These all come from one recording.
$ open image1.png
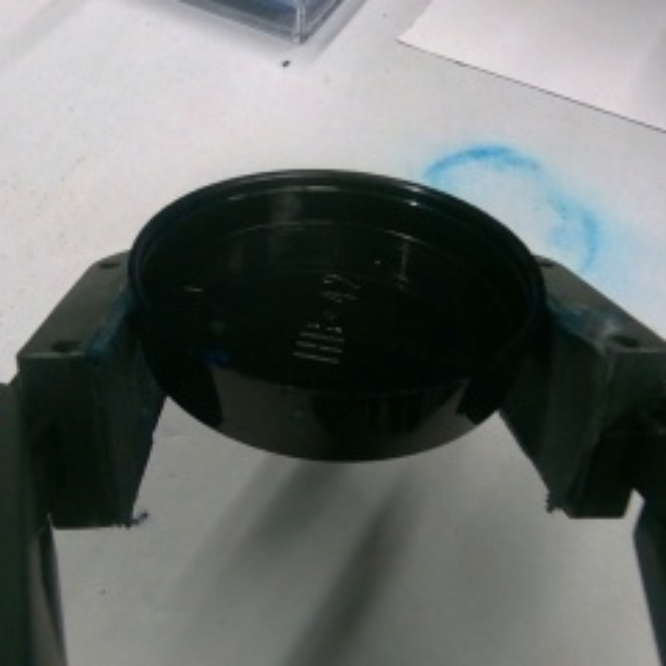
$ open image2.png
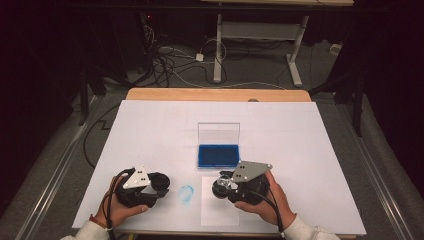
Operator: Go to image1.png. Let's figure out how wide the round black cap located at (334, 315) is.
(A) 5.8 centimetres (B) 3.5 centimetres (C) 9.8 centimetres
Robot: A
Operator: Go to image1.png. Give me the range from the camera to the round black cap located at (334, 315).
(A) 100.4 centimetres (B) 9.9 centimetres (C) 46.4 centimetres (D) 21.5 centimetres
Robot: B
